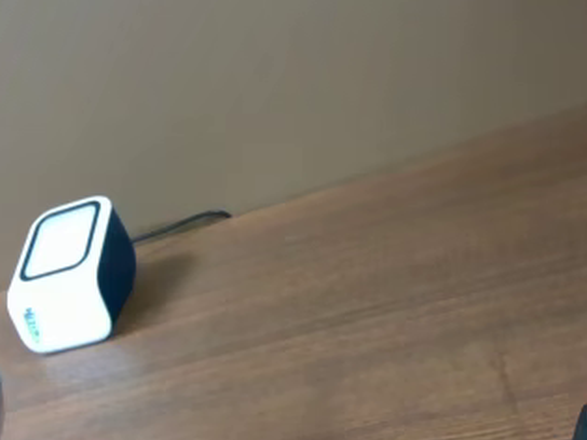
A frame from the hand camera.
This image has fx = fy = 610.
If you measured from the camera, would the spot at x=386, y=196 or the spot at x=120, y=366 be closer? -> The closer one is the spot at x=120, y=366.
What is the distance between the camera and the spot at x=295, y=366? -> The depth is 40 centimeters.
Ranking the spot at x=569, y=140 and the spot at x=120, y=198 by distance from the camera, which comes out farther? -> The spot at x=120, y=198 is farther.
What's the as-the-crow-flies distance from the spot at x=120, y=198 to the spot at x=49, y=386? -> roughly 22 centimeters
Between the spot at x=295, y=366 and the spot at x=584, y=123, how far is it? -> Best guess: 36 centimeters.
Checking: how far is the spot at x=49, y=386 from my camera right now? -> 48 centimeters from the camera.
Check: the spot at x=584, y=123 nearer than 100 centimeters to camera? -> Yes.
